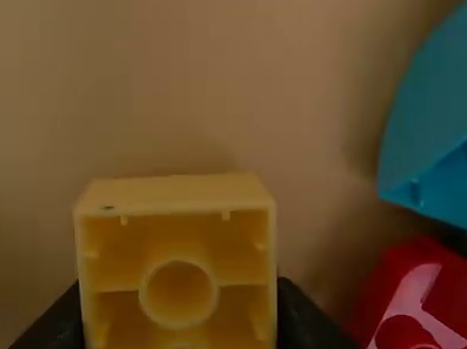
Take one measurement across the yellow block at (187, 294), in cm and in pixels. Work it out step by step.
Real size ≈ 3.2 cm
Edges: (80, 297), (276, 293)
Size in pixels = √((276 - 80)² + (297 - 293)²) = 196 px
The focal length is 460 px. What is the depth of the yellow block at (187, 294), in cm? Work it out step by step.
Distance = focal length × real size / size in pixels = 460 × 3.2 / 196 = 7.5 cm
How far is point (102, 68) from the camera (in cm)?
9.2
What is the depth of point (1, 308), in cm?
10.1
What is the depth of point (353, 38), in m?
0.09
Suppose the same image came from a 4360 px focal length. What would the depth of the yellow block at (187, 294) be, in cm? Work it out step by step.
Distance = focal length × real size / size in pixels = 4360 × 3.2 / 196 = 71.2 cm
